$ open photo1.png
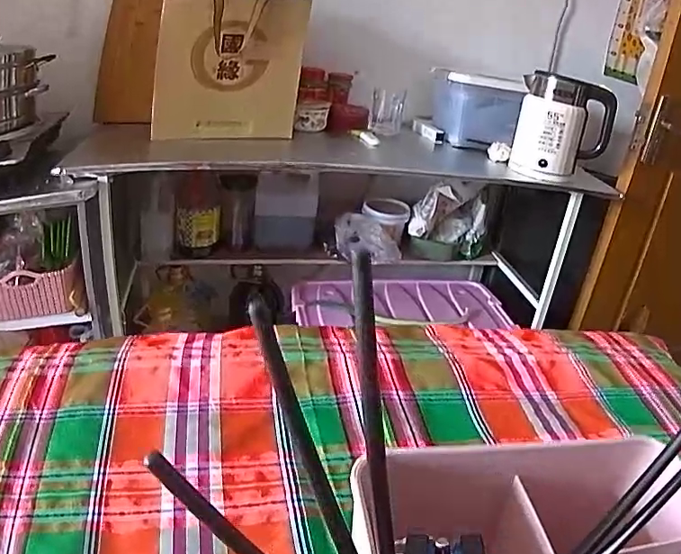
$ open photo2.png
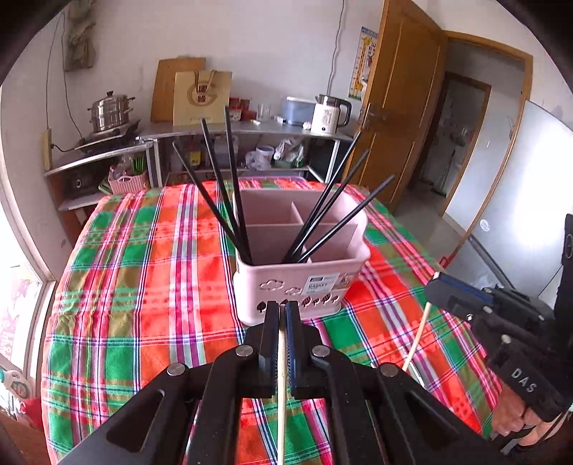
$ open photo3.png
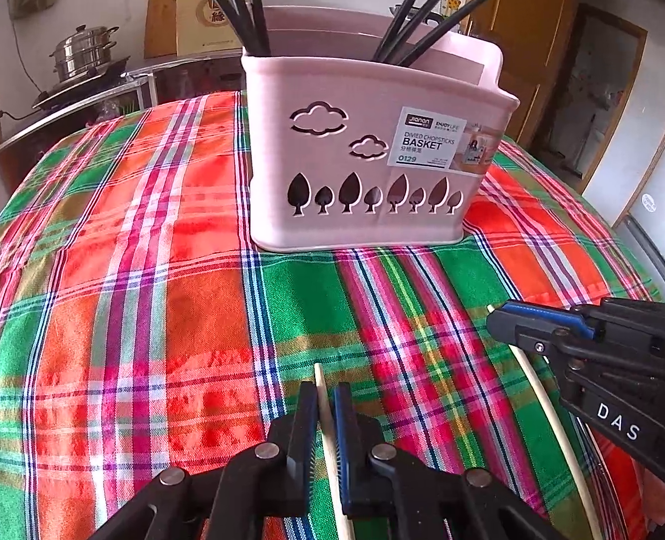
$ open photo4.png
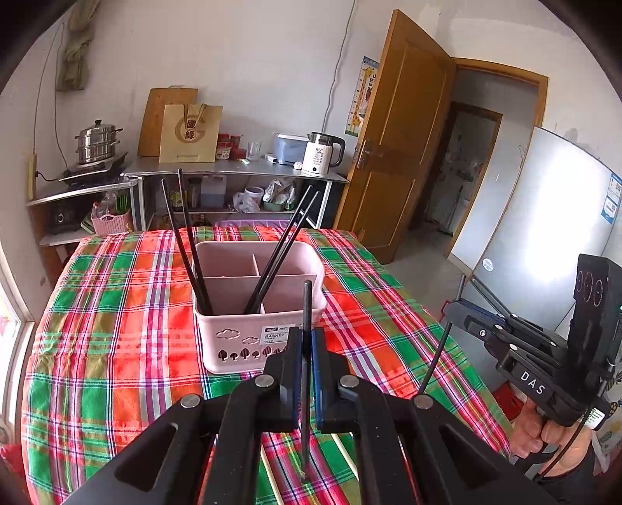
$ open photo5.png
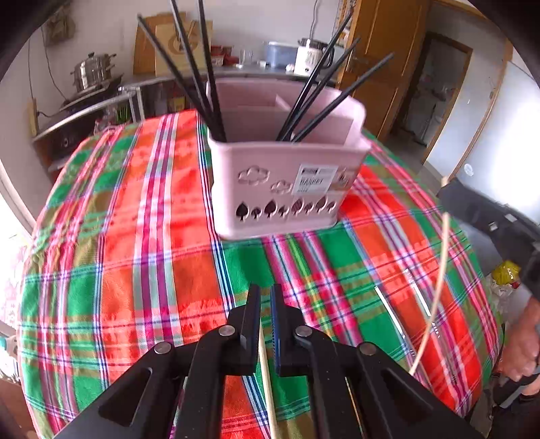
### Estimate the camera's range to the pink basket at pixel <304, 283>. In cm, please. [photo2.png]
roughly 23.6 cm

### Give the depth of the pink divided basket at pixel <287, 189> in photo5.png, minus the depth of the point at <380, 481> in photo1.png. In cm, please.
5.1 cm

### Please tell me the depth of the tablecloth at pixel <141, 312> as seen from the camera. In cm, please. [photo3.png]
roughly 13.5 cm

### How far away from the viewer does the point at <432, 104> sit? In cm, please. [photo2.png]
roughly 116.9 cm

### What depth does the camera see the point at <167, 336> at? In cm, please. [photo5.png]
roughly 14.8 cm

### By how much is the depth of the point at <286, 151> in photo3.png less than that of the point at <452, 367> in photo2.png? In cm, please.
10.0 cm

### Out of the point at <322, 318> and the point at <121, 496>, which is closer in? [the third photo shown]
the point at <121, 496>

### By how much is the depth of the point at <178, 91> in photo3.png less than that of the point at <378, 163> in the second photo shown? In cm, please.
36.1 cm

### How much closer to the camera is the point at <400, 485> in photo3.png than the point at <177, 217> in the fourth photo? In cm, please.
127.3 cm

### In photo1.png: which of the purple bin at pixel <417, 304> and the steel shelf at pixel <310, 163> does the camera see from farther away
the purple bin

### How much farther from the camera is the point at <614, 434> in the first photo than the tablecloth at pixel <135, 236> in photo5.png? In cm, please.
22.9 cm

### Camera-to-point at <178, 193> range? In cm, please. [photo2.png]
roughly 45.9 cm

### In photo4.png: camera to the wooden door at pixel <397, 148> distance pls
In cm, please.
roughly 133.3 cm

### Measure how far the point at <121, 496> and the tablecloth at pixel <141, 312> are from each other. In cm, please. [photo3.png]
roughly 9.2 cm

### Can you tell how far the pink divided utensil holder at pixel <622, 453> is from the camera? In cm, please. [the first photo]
roughly 21.5 cm

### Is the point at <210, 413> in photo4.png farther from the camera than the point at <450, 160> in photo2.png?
no

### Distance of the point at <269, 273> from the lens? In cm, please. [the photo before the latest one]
roughly 25.6 cm

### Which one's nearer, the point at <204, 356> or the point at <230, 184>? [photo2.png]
the point at <204, 356>

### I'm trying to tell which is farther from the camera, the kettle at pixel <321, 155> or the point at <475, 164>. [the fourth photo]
the point at <475, 164>

